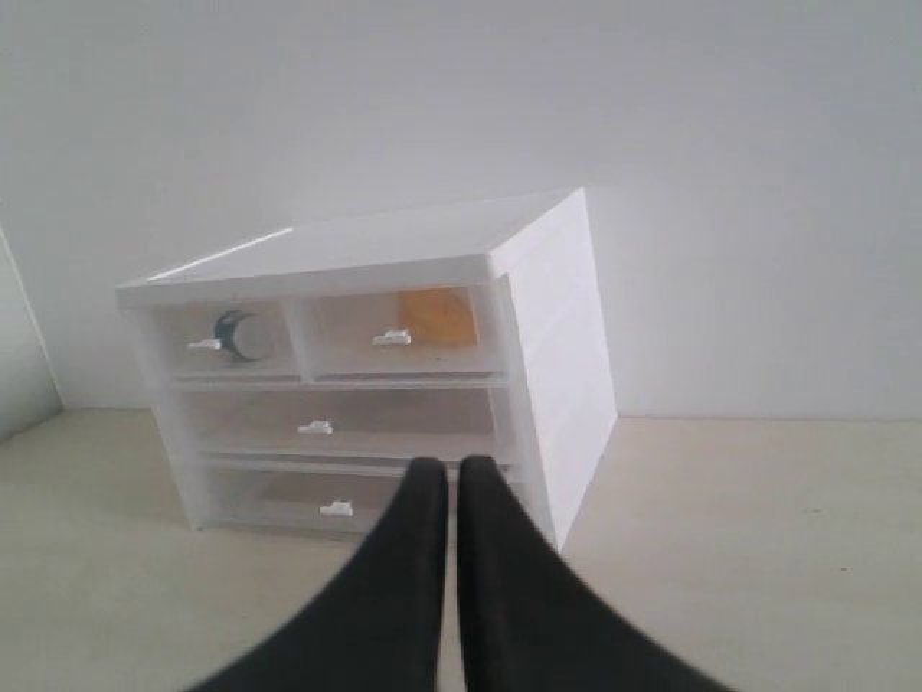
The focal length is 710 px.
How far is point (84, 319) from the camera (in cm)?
100.5
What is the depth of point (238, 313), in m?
0.567
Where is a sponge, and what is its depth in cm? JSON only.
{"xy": [435, 319], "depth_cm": 50.2}
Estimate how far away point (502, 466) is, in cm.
51.7
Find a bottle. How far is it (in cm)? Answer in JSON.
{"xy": [241, 336], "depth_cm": 57.5}
